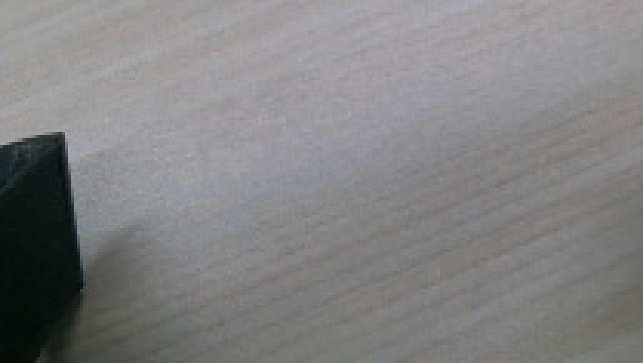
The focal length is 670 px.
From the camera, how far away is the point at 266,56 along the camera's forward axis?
0.113 metres

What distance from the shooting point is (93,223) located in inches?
4.03

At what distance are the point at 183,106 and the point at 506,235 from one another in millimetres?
55

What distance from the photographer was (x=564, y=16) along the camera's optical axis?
11.4 cm

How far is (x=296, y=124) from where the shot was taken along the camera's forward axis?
108 mm

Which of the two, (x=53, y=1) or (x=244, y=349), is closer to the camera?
(x=244, y=349)

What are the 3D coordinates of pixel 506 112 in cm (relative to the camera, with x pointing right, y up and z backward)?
(3.0, 1.1, -10.8)

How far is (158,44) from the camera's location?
0.374 feet

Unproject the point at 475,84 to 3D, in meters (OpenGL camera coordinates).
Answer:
(0.026, 0.016, -0.110)

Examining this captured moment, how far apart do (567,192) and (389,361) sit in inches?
1.48

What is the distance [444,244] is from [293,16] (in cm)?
4.7

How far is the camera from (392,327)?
3.76 inches

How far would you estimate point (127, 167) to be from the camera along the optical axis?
0.346 ft

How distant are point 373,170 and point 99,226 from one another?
43 millimetres

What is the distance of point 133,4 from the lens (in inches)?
4.62

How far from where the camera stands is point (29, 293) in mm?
76

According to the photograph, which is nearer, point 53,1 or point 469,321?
point 469,321

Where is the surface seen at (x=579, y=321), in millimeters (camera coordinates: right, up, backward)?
(37, -20, -95)

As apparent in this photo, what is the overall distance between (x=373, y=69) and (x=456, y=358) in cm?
4.8

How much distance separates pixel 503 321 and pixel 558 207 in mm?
20
